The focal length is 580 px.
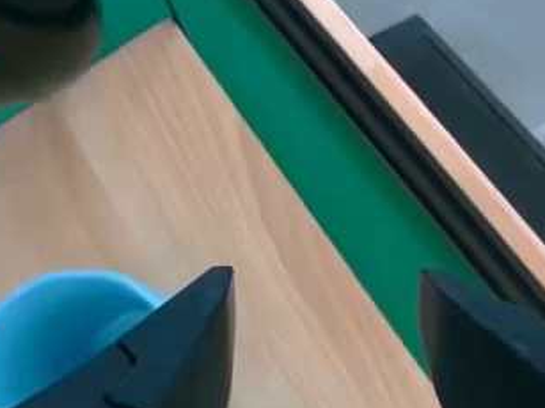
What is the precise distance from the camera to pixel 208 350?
3.23 inches

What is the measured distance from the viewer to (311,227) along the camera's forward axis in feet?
0.996

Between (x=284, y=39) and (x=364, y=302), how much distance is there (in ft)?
0.593

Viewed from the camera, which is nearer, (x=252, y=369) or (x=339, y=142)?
(x=252, y=369)

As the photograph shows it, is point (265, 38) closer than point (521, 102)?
Yes

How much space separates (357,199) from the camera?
1.141 feet

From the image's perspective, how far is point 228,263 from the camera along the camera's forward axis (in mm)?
305

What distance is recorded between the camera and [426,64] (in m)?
0.755

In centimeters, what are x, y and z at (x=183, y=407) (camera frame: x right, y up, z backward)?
(-1.1, -2.5, -7.1)

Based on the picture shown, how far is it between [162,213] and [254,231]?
5.2 cm

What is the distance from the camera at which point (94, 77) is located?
0.336 metres

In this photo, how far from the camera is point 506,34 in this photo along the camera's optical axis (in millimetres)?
1246

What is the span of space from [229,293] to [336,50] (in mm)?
279

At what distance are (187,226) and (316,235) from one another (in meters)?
0.070

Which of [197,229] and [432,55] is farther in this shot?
[432,55]

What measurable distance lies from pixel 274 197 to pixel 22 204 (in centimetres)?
14.1

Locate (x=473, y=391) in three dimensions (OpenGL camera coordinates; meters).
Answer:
(0.029, -0.027, -0.082)

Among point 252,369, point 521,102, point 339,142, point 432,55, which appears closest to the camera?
point 252,369

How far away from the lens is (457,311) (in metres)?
0.086

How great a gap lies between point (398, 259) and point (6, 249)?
0.221 metres

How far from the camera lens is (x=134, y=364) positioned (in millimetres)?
70

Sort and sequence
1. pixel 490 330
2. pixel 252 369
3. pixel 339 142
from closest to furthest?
pixel 490 330
pixel 252 369
pixel 339 142

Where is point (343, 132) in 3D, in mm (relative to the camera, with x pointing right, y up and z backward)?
(44, 45, -357)
